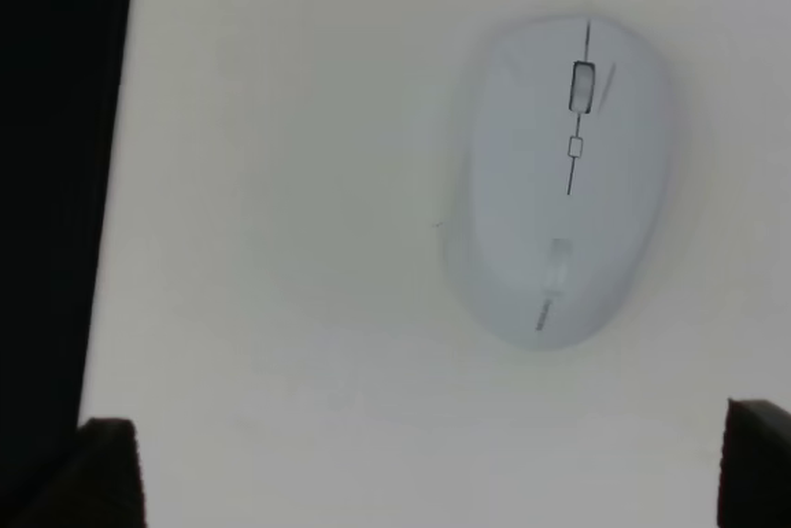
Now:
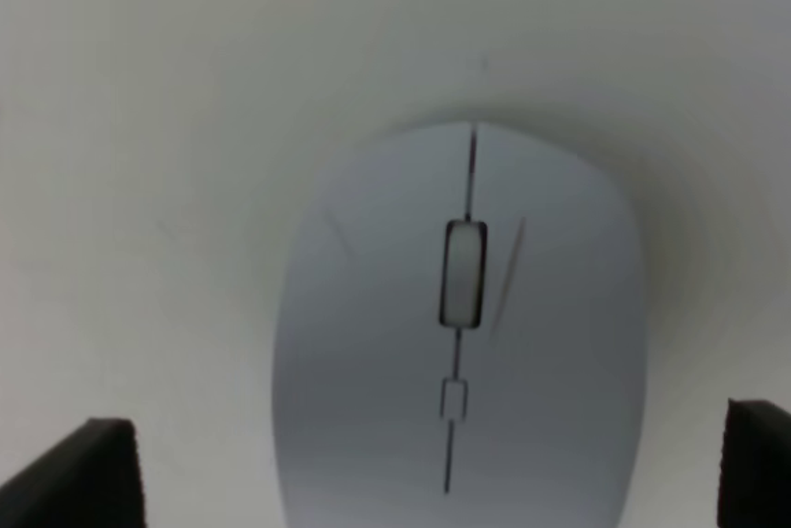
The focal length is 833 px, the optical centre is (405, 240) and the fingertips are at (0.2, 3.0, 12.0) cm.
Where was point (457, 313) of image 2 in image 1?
[578, 105]
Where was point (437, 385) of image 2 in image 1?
[567, 138]
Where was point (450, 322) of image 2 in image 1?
[574, 109]
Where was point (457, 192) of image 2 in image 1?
[579, 48]
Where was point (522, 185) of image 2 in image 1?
[612, 48]
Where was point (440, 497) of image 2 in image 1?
[562, 195]
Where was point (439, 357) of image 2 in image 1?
[568, 126]
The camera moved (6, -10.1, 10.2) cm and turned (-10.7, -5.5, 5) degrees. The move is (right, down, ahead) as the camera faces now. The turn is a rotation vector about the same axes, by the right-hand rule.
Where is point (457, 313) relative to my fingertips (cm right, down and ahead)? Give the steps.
Match in image 1: (578, 105)
Lens distortion: small
Corrected for the turn = (578, 105) rotated by (10.7, 5.5, -5) degrees = (654, -87)
Parallax in y = -87 − 313 = -400 px
Pixels from centre = -87 − 240 = -327 px
Depth = (focal length × move down − pixels from centre × move ahead) / parallax = (833 × (-10.1) − (-327) × 10.2) / (-400) = (-8413.3 − (-3335.4)) / (-400) = -5077.9 / (-400) = 12.7 cm
Right of the camera = (x − centre x) × depth / focal length = (457 − 405) × 12.7 / 833 = 0.8 cm
Down from the camera = (y − centre y) × depth / focal length = (313 − 240) × 12.7 / 833 = 1.1 cm
From the fingertips = (right, down, depth) − fingertips = (0.8, 1.1, 12.7) − (0.2, 3.0, 12.0) = (0.6, -1.9, 0.7) cm
Between the fingers? maybe
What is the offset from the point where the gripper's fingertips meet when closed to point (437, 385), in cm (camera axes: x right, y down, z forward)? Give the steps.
Match in image 1: (567, 138)
Lens distortion: small
Corrected for the turn = (567, 138) rotated by (10.7, 5.5, -5) degrees = (644, -49)
Parallax in y = -49 − 385 = -434 px
Pixels from centre = -49 − 240 = -289 px
Depth = (focal length × move down − pixels from centre × move ahead) / parallax = (833 × (-10.1) − (-289) × 10.2) / (-434) = (-8413.3 − (-2947.8)) / (-434) = -5465.5 / (-434) = 12.6 cm
Right of the camera = (x − centre x) × depth / focal length = (437 − 405) × 12.6 / 833 = 0.5 cm
Down from the camera = (y − centre y) × depth / focal length = (385 − 240) × 12.6 / 833 = 2.2 cm
From the fingertips = (right, down, depth) − fingertips = (0.5, 2.2, 12.6) − (0.2, 3.0, 12.0) = (0.3, -0.8, 0.6) cm
Between the fingers? maybe
